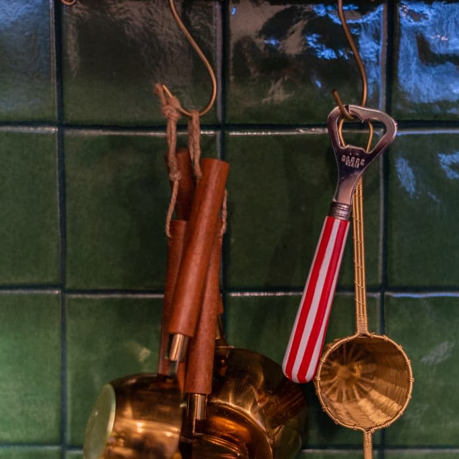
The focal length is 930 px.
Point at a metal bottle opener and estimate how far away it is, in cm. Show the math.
Pixel: (331, 244)
Edges: (296, 381), (367, 107)
Size in the image = √((367 − 296)² + (381 − 107)²) = 283 px
Actual size ≈ 17.2 cm
Distance = focal length × actual size ÷ size in the image = 930 × 17.2 ÷ 283 = 56.5 cm
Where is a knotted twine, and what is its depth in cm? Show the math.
Pixel: (171, 143)
Edges: (166, 86), (220, 234)
Size in the image = √((220 − 166)² + (234 − 86)²) = 158 px
Actual size ≈ 9.3 cm
Distance = focal length × actual size ÷ size in the image = 930 × 9.3 ÷ 158 = 54.7 cm
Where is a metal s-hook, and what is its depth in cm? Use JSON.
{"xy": [351, 43], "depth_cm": 57.5}
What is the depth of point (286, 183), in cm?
62.4
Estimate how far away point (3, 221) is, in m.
0.631
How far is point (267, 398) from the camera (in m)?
0.598
